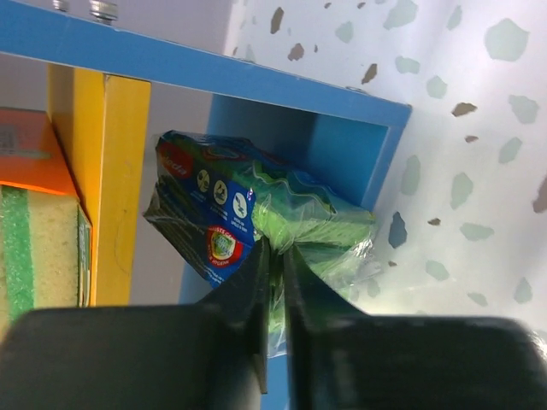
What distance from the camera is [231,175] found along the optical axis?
0.156m

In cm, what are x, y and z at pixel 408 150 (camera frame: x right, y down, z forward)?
(6.7, -3.1, 17.7)

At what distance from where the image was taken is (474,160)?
0.497 ft

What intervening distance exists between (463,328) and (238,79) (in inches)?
3.84

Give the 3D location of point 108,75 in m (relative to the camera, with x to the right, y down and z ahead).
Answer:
(-0.046, -0.036, 0.089)

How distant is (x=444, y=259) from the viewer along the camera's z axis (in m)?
0.164

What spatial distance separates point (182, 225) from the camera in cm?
17.9

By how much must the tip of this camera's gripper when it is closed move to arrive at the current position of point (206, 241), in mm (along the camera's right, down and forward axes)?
(-35, -3, 16)

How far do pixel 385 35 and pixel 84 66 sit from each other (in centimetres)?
16.1

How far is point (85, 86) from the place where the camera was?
0.114 metres

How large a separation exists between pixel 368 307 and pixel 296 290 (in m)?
0.125

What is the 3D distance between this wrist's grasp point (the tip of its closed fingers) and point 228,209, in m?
0.029

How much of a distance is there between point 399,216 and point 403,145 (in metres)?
0.038

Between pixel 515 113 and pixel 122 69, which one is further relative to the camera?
pixel 515 113

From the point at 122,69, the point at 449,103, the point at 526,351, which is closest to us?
the point at 526,351

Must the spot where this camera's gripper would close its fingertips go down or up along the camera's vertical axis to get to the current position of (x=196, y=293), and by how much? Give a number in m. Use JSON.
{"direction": "down", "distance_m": 0.072}

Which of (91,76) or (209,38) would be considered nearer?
(91,76)

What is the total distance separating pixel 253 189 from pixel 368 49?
116 millimetres

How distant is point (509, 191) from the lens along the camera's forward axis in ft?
0.462

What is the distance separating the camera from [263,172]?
158 millimetres

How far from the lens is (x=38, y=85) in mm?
263

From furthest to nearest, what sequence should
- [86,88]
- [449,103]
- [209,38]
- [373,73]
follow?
[209,38] > [373,73] > [449,103] > [86,88]

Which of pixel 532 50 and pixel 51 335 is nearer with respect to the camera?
pixel 51 335

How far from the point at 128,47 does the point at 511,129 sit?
0.481ft

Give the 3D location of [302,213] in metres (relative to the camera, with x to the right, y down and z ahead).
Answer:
(0.009, 0.001, 0.135)

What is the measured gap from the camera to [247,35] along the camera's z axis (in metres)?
0.290

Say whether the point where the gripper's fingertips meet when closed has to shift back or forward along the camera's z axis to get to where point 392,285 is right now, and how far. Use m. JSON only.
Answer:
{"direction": "forward", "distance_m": 0.038}
